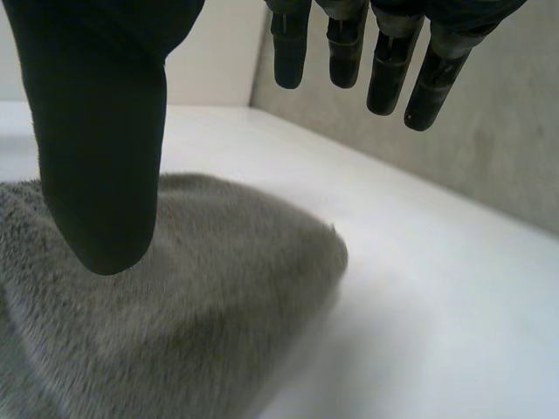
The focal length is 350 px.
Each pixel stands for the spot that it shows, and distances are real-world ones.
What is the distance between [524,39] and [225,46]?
616mm

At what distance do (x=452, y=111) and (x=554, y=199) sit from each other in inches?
8.83

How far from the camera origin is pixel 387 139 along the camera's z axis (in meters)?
0.73

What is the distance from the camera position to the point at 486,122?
23.79 inches

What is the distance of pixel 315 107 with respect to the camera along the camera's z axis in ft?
2.76

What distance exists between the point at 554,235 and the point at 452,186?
17.6 centimetres

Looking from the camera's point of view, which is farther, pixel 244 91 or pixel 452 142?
pixel 244 91

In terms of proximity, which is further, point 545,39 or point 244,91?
point 244,91

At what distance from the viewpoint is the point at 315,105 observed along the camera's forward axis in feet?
2.76

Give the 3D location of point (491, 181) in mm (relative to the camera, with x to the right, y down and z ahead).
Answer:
(388, -46, 616)

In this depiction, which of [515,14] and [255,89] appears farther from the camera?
[255,89]

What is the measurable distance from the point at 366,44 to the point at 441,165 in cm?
30.0

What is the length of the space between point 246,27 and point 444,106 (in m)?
0.52

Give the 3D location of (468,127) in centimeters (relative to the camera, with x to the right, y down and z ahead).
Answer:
(35.1, -14.4, 62.4)

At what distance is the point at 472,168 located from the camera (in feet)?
2.08

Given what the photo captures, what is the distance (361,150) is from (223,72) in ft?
1.32

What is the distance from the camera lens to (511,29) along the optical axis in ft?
1.82

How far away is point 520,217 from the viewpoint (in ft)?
1.95

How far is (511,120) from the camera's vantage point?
1.895 ft

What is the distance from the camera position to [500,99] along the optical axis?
1.916 ft

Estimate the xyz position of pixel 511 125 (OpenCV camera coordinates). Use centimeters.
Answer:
(39.9, -13.9, 57.9)
